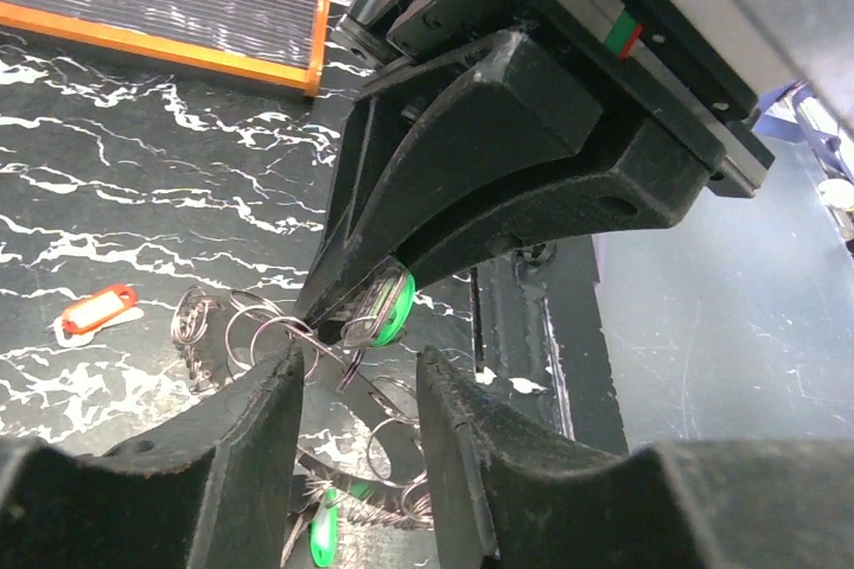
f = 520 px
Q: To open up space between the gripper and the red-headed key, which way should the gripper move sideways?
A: right
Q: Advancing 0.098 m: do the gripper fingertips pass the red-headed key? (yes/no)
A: no
